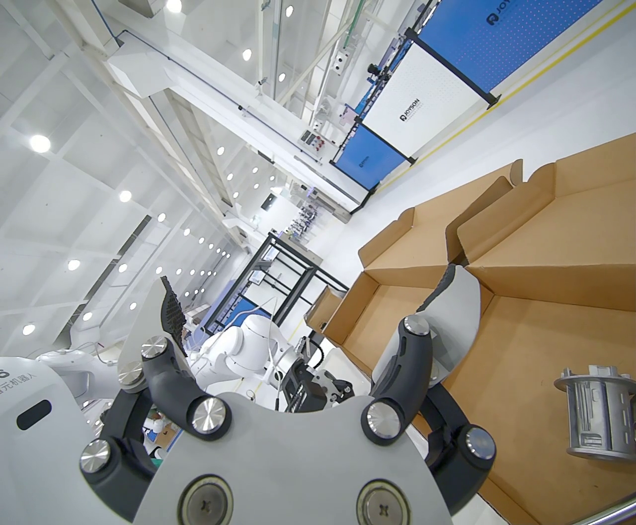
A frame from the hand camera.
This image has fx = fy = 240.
- What's the spatial distance between the surface at column 311, row 144 and the surface at column 294, row 223?
- 5.5ft or so.
- Quick one: depth of the surface at column 444, row 440?
- Roughly 0.2ft.
- Out of the surface at column 439, row 146 and the surface at column 271, row 72, which is closer in?
- I'd say the surface at column 439, row 146.
- Depth reading at the surface at column 294, row 223?
- Roughly 15.9ft from the viewpoint.
